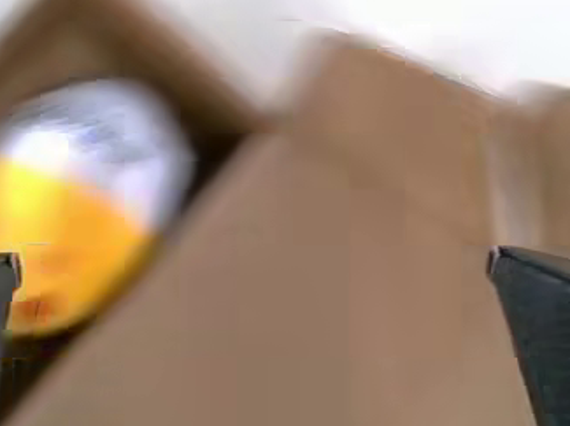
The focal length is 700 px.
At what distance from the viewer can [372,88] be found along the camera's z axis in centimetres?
24.7

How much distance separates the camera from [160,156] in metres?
0.27

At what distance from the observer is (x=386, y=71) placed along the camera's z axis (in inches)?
9.79

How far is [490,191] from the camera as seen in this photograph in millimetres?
260

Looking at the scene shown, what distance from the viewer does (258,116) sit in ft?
0.91

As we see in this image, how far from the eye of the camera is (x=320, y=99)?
0.808 ft

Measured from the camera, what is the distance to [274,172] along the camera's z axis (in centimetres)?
24.1

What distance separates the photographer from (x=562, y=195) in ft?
0.86

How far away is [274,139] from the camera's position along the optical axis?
0.25m
